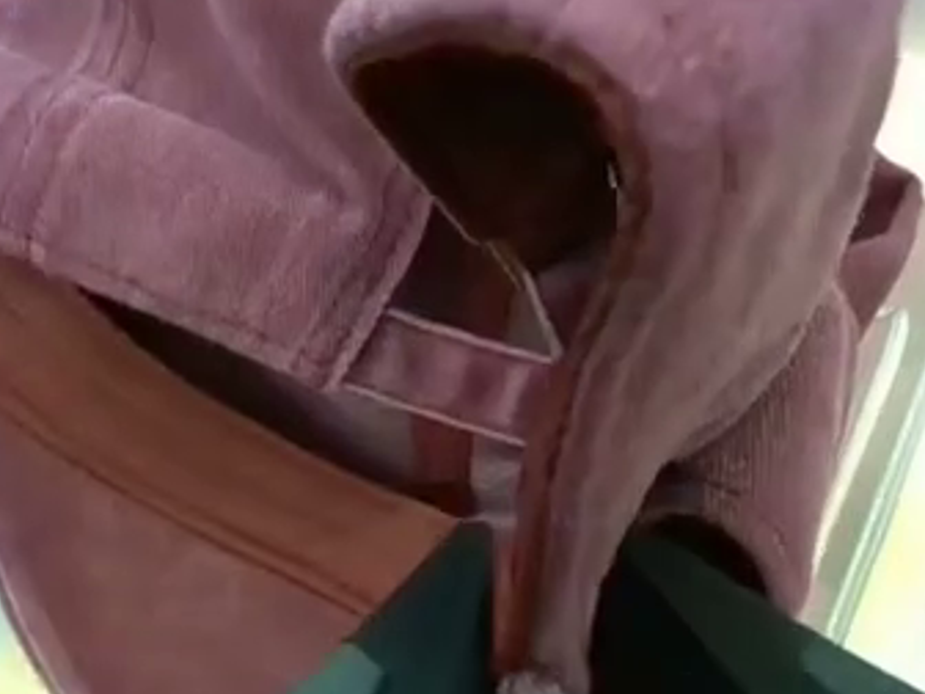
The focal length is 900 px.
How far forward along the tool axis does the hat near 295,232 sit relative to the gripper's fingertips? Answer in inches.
1.4

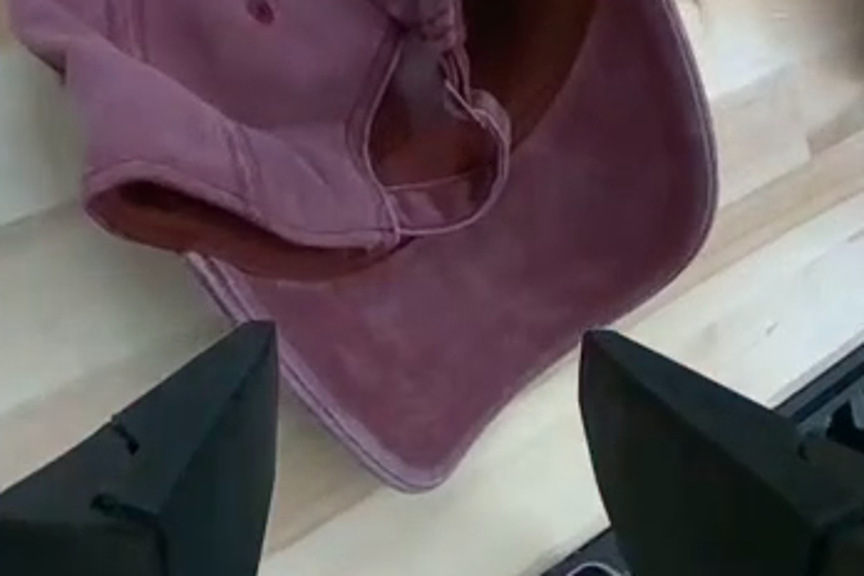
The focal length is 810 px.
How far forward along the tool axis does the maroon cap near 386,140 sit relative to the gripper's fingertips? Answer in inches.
6.2

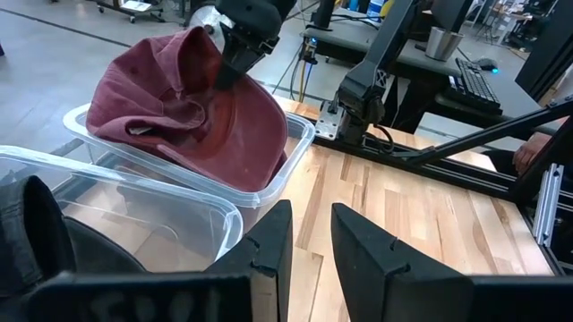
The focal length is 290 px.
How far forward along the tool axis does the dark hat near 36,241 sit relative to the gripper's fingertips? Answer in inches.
4.5

